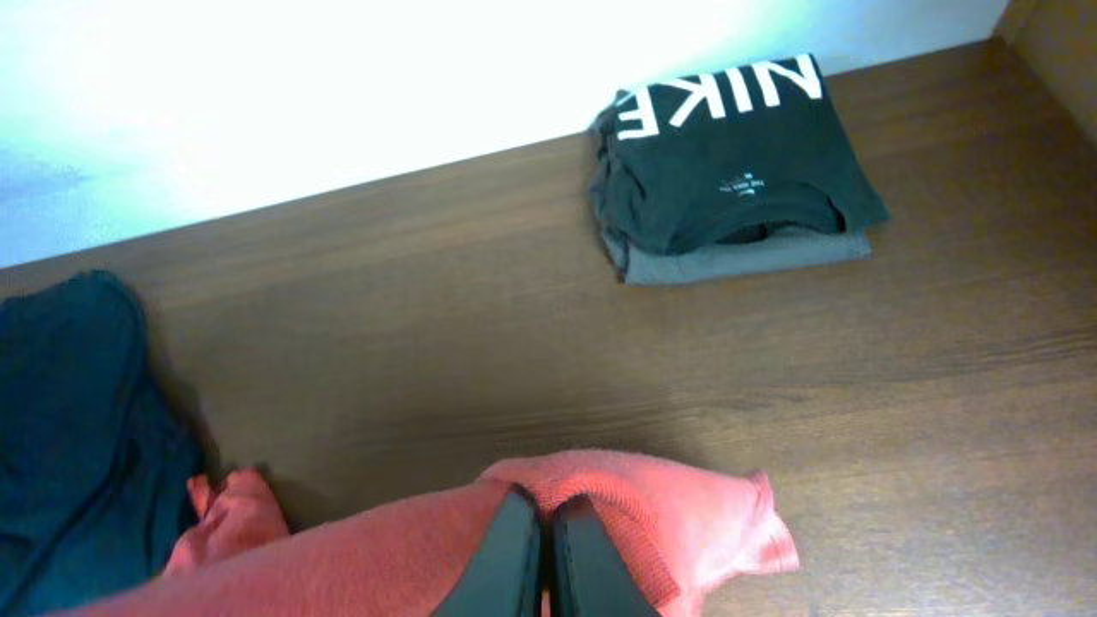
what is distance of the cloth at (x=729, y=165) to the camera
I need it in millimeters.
Depth: 598 millimeters.
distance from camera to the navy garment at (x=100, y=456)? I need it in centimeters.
Around 63.9 centimeters.
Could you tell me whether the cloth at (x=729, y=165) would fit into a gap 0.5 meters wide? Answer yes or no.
Yes.
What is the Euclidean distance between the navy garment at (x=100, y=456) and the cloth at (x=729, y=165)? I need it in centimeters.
Around 78.7 centimeters, point to point.
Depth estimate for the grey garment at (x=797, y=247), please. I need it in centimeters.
About 58.1 centimeters.
